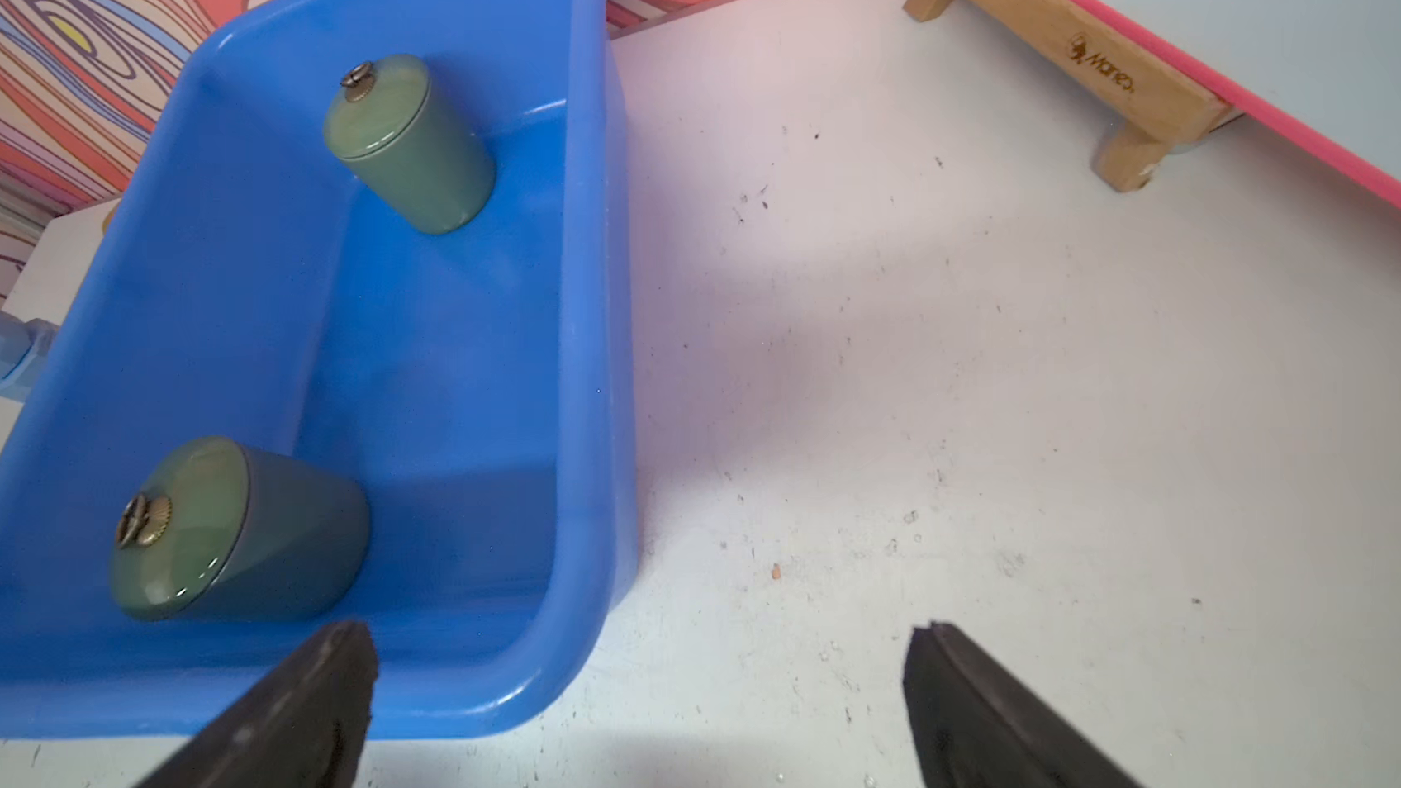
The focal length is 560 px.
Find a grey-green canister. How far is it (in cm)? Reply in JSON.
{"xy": [397, 132], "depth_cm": 34.7}
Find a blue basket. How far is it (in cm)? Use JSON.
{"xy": [397, 356], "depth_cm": 38.3}
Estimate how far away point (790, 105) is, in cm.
36.6
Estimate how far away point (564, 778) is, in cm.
24.8
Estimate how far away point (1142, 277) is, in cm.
25.8
